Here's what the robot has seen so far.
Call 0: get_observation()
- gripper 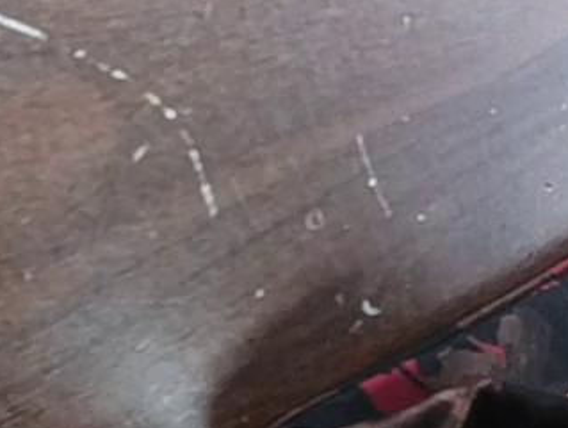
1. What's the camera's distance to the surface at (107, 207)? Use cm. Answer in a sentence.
In camera coordinates, the surface at (107, 207) has a depth of 10 cm.
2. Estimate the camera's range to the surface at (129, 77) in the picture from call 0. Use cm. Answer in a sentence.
From where the picture was taken, the surface at (129, 77) in the picture from call 0 is about 10 cm away.
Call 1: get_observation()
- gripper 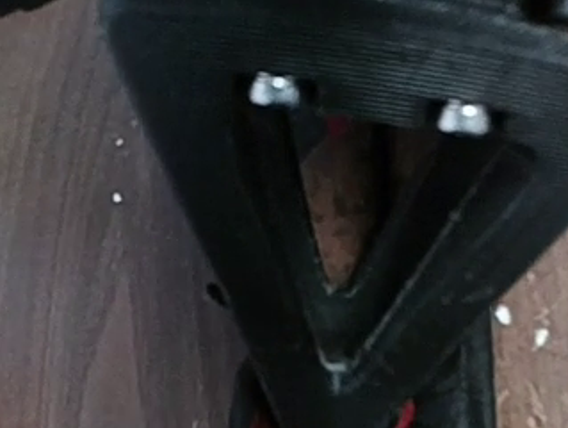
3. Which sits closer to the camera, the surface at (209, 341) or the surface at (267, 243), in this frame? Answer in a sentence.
Depth-wise, of the surface at (209, 341) and the surface at (267, 243), the nearer is the surface at (267, 243).
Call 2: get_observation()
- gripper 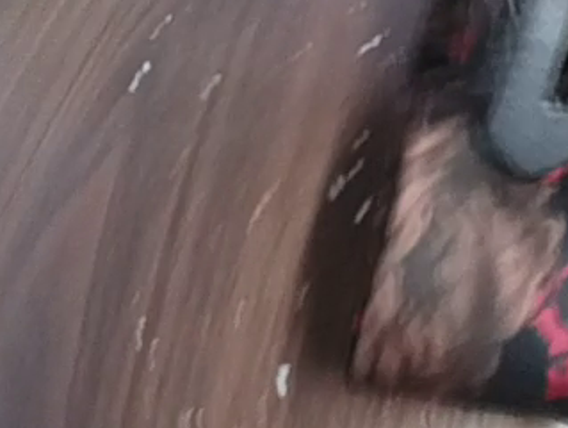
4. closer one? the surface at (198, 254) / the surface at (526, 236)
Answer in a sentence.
Comparing how far the surface at (198, 254) and the surface at (526, 236) are from the camera, the nearer is the surface at (526, 236).
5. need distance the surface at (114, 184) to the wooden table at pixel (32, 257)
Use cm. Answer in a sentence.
The wooden table at pixel (32, 257) lies at a distance from the surface at (114, 184) of about 3 cm.
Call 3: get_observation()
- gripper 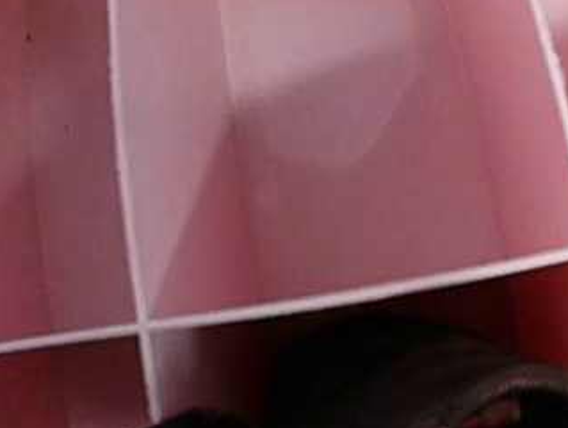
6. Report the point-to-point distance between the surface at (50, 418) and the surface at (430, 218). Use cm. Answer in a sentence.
The distance of the surface at (50, 418) from the surface at (430, 218) is about 11 cm.
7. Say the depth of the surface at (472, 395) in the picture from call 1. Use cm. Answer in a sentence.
The distance between the lens and the surface at (472, 395) in the picture from call 1 is 10 cm.
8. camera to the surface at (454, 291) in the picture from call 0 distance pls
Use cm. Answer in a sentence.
The depth of the surface at (454, 291) in the picture from call 0 is 13 cm.
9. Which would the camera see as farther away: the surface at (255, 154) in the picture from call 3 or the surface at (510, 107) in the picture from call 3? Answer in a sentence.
In terms of distance to the camera, between the surface at (255, 154) in the picture from call 3 and the surface at (510, 107) in the picture from call 3 the larger belongs to the surface at (255, 154) in the picture from call 3.
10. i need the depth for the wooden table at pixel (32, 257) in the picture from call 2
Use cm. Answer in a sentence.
The camera depth at the wooden table at pixel (32, 257) in the picture from call 2 is 17 cm.
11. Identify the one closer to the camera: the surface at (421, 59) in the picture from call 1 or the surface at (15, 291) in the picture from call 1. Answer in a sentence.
For the surface at (421, 59) in the picture from call 1 versus the surface at (15, 291) in the picture from call 1, closer to the camera is the surface at (421, 59) in the picture from call 1.
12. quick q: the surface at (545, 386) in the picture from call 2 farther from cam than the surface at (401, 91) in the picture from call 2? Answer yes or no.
No.
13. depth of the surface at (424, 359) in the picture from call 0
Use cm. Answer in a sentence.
From where the picture was taken, the surface at (424, 359) in the picture from call 0 is about 12 cm away.
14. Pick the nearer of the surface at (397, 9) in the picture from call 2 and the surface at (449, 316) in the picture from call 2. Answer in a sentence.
In the comparison between the surface at (397, 9) in the picture from call 2 and the surface at (449, 316) in the picture from call 2, the closer to the camera is the surface at (449, 316) in the picture from call 2.
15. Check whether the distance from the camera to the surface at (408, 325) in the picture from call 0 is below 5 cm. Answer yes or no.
No.
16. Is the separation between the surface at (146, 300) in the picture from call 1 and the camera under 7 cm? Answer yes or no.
No.
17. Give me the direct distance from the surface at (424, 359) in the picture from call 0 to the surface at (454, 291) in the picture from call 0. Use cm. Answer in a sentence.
The direct distance between the surface at (424, 359) in the picture from call 0 and the surface at (454, 291) in the picture from call 0 works out to 2 cm.
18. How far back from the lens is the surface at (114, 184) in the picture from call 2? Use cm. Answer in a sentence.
Measured from the camera, the surface at (114, 184) in the picture from call 2 is 18 cm away.
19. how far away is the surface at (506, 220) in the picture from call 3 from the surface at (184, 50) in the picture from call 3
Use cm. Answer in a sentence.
Between the surface at (184, 50) in the picture from call 3 and the surface at (506, 220) in the picture from call 3, the distance is 7 cm.
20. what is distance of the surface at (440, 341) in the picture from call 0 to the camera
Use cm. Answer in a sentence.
The distance from the camera to the surface at (440, 341) in the picture from call 0 is 12 cm.
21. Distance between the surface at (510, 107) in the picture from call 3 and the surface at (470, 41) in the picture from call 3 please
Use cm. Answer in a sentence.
The direct distance between the surface at (510, 107) in the picture from call 3 and the surface at (470, 41) in the picture from call 3 works out to 3 cm.
